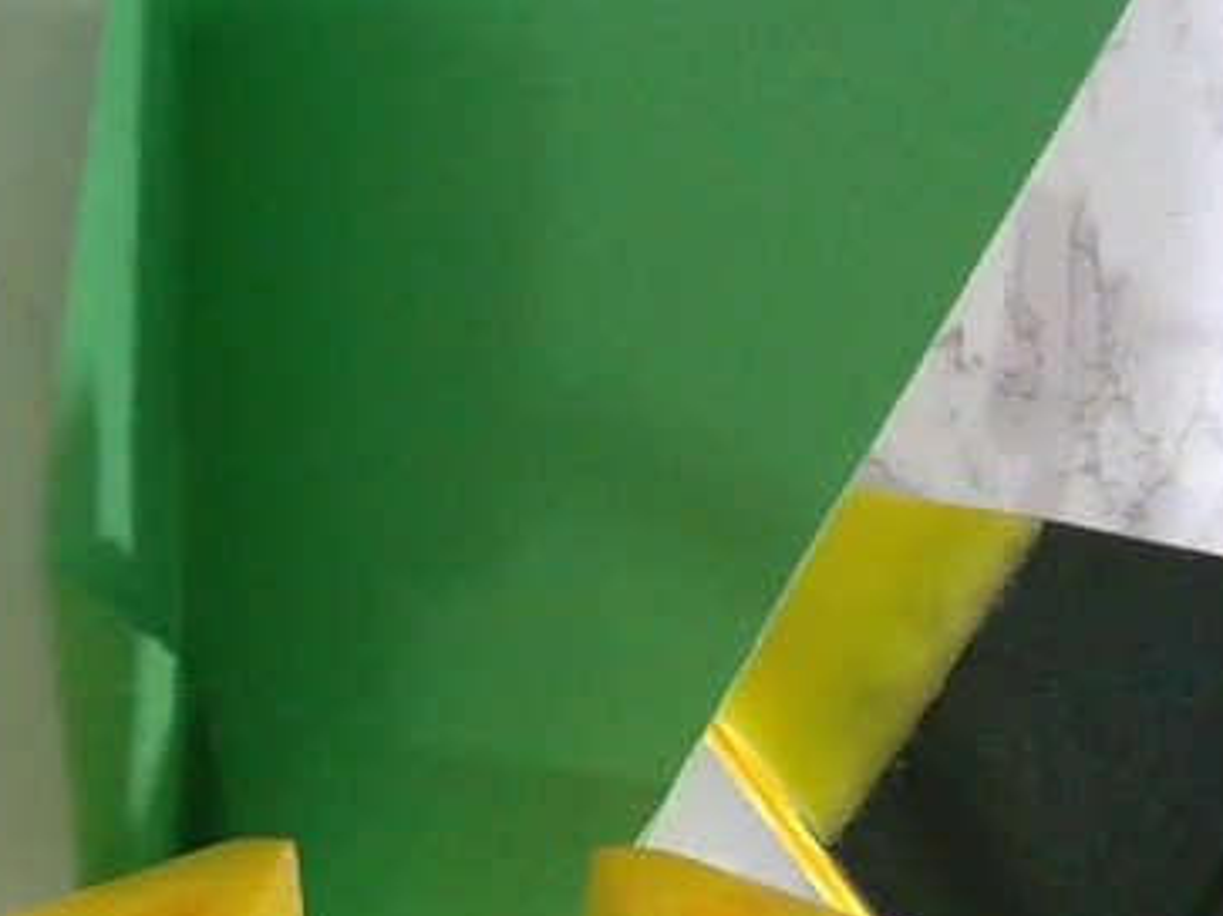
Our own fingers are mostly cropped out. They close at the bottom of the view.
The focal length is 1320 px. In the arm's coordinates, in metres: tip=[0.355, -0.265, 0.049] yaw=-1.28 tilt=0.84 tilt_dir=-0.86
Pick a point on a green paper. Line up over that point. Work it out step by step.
Green paper: at (591, 72)
Spot straight below the gripper: (378, 878)
Offset right in the picture ≈ 0.015 m
Offset up in the picture ≈ 0.059 m
Picture right, in the arm's axes = (cos(yaw), sin(yaw)) = (cos(-1.28), sin(-1.28)) = (0.287, -0.958)
Picture up, in the arm's axes = (-sin(yaw), cos(yaw)) = (0.958, 0.287)
Move = offset right × picture right + offset up × picture up = 0.015 × (0.287, -0.958) + 0.059 × (0.958, 0.287) = (0.061, 0.003) m
Goal = tip + move = (0.355, -0.265) + (0.061, 0.003) = (0.416, -0.262) m
Distance to move = √(0.061² + 0.003²) = 0.061 m
Lined up before moving (within 0.02 m)? 0.061 ≥ 0.02, so no
